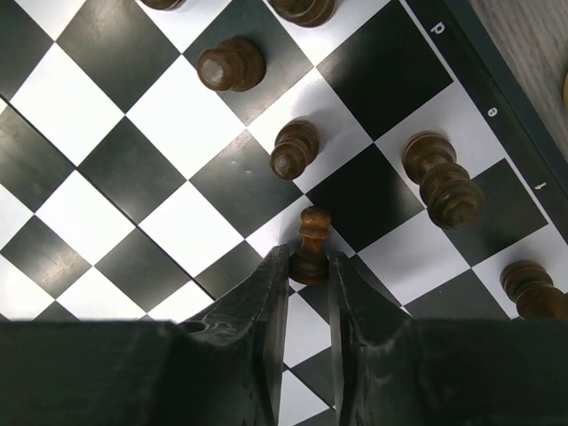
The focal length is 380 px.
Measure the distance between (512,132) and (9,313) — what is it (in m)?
0.235

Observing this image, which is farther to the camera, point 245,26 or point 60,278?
point 60,278

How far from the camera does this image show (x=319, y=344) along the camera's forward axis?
0.567 feet

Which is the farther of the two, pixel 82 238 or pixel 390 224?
pixel 82 238

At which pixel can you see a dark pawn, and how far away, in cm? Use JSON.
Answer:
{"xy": [313, 232], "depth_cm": 13.7}

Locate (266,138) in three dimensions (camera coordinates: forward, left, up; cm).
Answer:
(13.7, 0.6, 2.7)

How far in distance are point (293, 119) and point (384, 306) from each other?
0.239 ft

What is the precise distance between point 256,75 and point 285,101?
0.013 metres

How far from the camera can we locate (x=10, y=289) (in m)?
0.191

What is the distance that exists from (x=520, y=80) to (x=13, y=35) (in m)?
0.177

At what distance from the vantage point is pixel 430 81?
4.69 inches

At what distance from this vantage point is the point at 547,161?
12.3cm

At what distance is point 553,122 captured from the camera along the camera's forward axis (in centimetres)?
13.1

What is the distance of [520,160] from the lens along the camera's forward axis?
12.4 centimetres

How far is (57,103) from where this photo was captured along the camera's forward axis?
0.146 meters

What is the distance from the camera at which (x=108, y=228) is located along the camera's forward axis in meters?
0.165

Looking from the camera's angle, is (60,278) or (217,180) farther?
(60,278)

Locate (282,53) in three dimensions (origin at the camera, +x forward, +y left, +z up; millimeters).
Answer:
(124, 0, 51)
